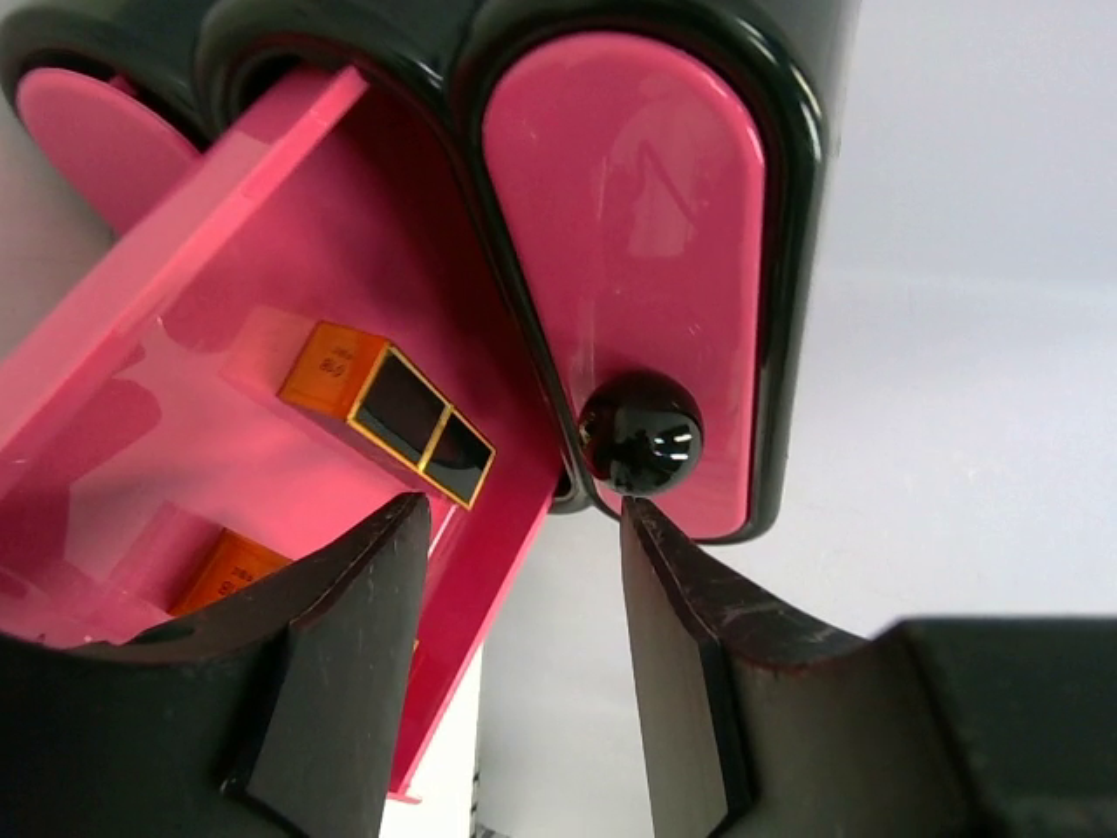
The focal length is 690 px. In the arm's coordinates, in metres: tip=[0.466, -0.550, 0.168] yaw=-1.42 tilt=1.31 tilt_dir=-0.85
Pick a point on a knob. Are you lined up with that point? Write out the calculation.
Knob: pixel (637, 426)
Going straight down, the gripper lands at: (274, 467)
Gap right in the picture ≈ 0.022 m
Gap up in the picture ≈ 0.013 m
Picture right, in the arm's axes = (cos(yaw), sin(yaw)) = (cos(-1.42), sin(-1.42)) = (0.150, -0.989)
Picture up, in the arm's axes = (-sin(yaw), cos(yaw)) = (0.989, 0.150)
Move = gap right × picture right + gap up × picture up = 0.022 × (0.150, -0.989) + 0.013 × (0.989, 0.150) = (0.016, -0.020) m
Goal = tip + move = (0.466, -0.550) + (0.016, -0.020) = (0.482, -0.570) m
Length of the move = √(0.016² + (-0.020)²) = 0.026 m
Lined up (within 0.02 m)? 0.026 ≥ 0.02, so no
